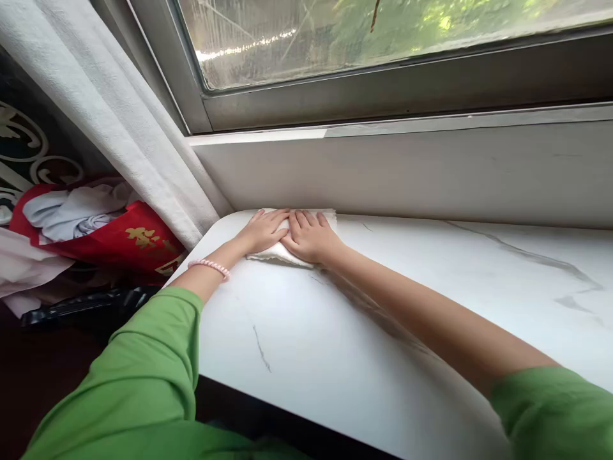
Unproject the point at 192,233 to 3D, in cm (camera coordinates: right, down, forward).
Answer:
(-24.3, 0.8, 39.8)

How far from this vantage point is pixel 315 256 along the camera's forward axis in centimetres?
33.8

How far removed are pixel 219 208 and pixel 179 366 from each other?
40.2 centimetres

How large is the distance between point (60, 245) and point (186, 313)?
0.899 ft

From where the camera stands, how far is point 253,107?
15.39 inches

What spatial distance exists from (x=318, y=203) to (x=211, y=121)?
339 mm

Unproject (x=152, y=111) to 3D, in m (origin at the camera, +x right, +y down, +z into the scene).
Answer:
(-0.240, -0.256, 0.280)

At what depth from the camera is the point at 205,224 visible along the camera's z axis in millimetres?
435

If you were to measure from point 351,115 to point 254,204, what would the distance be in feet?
0.916

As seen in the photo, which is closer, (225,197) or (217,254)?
(217,254)

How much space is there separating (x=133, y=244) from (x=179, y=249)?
0.115 m

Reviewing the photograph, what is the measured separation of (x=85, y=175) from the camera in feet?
1.123

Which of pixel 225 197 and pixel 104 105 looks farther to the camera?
pixel 225 197

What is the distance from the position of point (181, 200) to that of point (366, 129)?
34.5 cm

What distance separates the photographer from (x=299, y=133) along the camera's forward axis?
0.361m

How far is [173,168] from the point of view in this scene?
32.8 cm

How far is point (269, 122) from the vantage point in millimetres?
422

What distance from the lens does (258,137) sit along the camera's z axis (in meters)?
0.365

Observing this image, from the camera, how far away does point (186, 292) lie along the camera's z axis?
0.209 metres

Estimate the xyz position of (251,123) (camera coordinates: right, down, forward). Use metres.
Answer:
(-0.114, -0.298, 0.424)
